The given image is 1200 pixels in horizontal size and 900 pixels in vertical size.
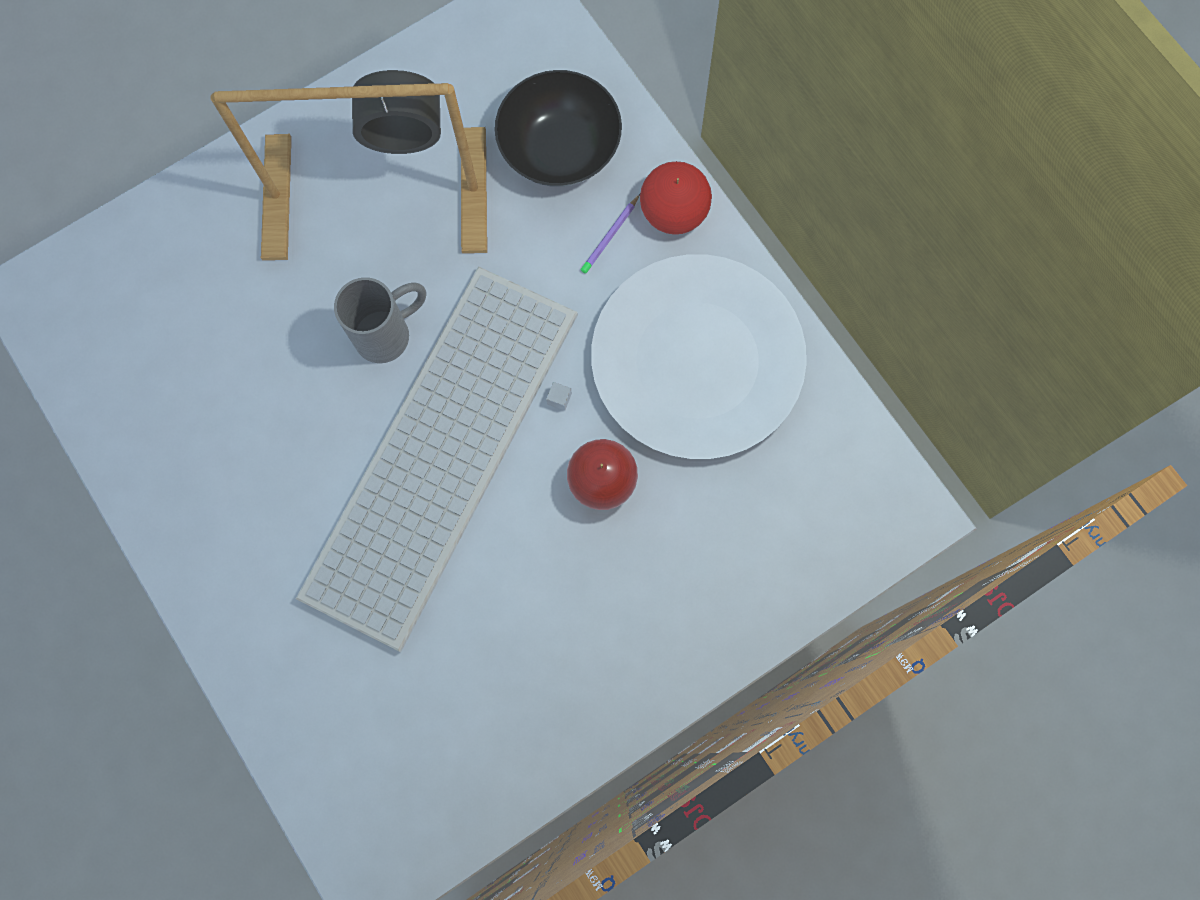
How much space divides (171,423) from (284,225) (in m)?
0.267

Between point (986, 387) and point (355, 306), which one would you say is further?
point (986, 387)

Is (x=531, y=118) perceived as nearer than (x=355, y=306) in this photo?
No

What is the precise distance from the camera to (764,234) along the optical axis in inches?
93.25

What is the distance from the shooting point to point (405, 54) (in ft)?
5.015

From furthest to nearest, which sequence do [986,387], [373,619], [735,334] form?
[986,387] → [735,334] → [373,619]

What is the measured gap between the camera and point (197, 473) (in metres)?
1.404

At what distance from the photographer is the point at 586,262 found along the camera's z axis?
4.760 ft

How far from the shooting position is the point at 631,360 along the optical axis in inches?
56.04

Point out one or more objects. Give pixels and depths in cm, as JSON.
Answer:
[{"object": "plate", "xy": [698, 356], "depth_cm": 142.6}, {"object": "keyboard", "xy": [437, 459], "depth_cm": 138.7}]

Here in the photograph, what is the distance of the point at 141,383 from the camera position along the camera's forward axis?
1431 mm

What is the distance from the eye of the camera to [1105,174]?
4.451 ft

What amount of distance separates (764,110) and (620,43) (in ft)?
1.710

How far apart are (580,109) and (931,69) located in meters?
0.446

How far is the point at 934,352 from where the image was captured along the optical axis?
202.7 cm

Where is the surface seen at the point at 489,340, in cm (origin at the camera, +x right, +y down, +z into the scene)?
(-12.7, -12.6, 142.0)

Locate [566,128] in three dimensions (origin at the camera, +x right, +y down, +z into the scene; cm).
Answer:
(-4.1, -38.9, 149.7)

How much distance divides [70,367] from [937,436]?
1.457 meters
